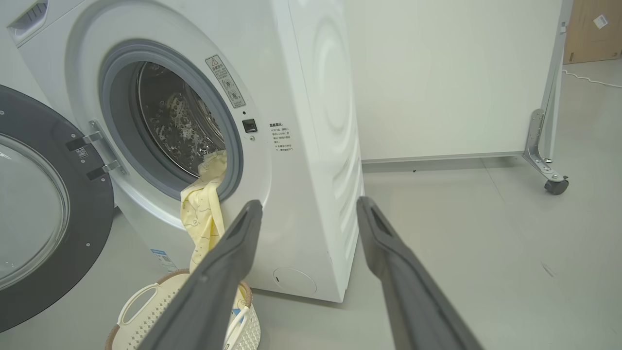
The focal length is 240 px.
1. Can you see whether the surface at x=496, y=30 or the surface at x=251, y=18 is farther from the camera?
the surface at x=496, y=30
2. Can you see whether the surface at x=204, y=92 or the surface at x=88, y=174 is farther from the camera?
the surface at x=88, y=174
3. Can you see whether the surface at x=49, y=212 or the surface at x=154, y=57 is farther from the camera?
the surface at x=49, y=212
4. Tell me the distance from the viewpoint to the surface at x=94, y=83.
46 centimeters
